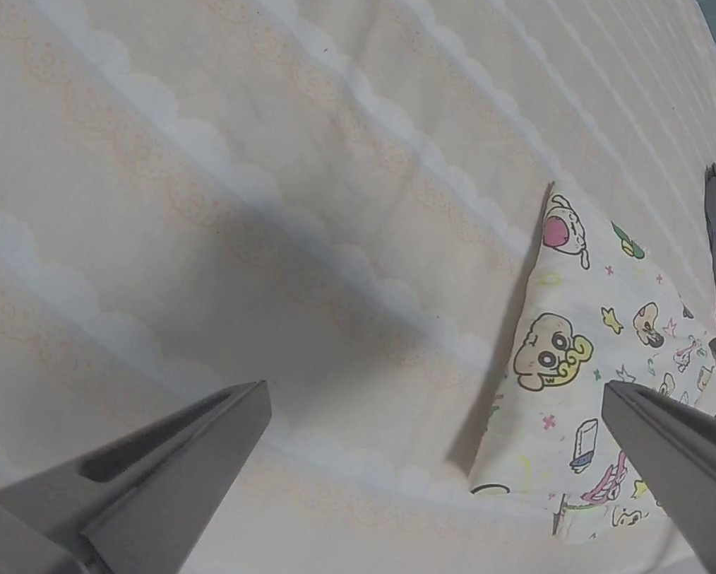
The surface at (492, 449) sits 17.1 cm from the camera.
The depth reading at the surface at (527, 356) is 18.1 cm.
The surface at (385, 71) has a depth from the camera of 17.4 cm.
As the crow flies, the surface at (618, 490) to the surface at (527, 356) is 13.6 cm.
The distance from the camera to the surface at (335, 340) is 16.6 cm.
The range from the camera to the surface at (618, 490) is 19.9 cm.
